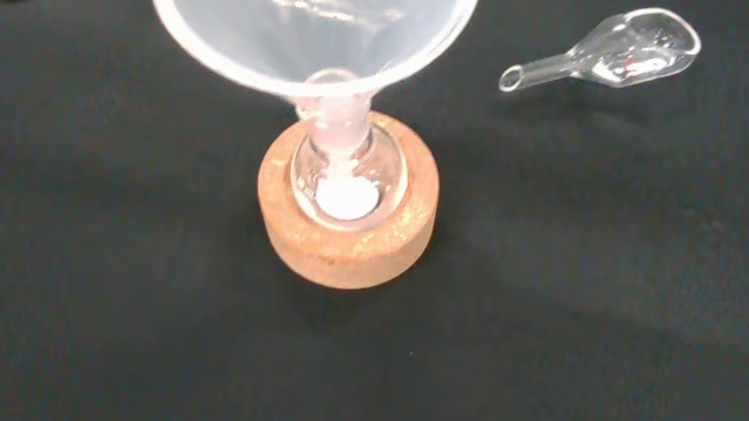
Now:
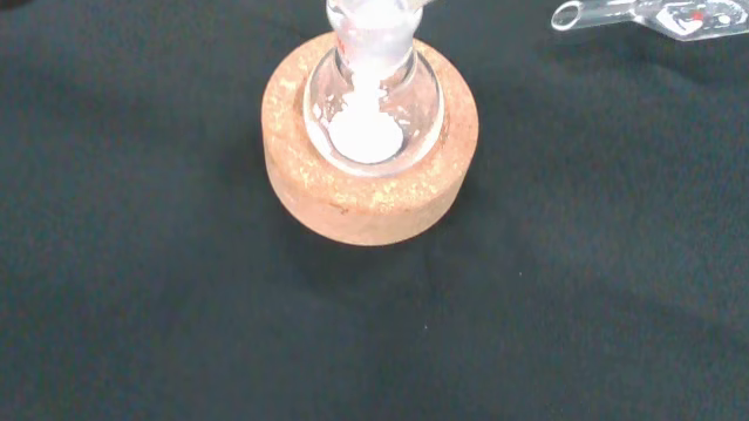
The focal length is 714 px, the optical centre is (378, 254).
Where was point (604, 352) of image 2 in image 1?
[566, 362]
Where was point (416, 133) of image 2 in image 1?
[387, 191]
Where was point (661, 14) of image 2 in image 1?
[597, 67]
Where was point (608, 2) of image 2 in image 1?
[547, 63]
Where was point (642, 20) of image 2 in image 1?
[579, 74]
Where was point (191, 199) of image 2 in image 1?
[204, 264]
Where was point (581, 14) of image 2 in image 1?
[524, 76]
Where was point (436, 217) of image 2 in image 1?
[412, 259]
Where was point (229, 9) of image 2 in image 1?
[225, 102]
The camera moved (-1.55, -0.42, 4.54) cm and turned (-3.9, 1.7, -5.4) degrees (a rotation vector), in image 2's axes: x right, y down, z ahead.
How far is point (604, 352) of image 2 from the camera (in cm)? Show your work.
Match in image 1: (566, 362)
Lens distortion: small
With the camera's turn undone = (566, 362) rotated by (3.9, -1.7, 5.4) degrees = (533, 328)
Disparity in x = 533 - 604 = -71 px
Pixels from centre = 533 - 378 = 155 px
Depth = (focal length * move right - pixels from centre * move ahead) / disparity = (714 * (-1.55) - 155 * 4.54) / (-71) = (-1106.7 - 703.7) / (-71) = -1810.4 / (-71) = 25.5 cm
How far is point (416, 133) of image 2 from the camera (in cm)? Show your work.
Match in image 1: (387, 191)
Lens distortion: small
With the camera's turn undone = (387, 191) rotated by (3.9, -1.7, 5.4) degrees = (374, 142)
Disparity in x = 374 - 416 = -42 px
Pixels from centre = 374 - 378 = -4 px
Depth = (focal length * move right - pixels from centre * move ahead) / disparity = (714 * (-1.55) - (-4) * 4.54) / (-42) = (-1106.7 - (-18.16)) / (-42) = -1088.54 / (-42) = 25.9 cm
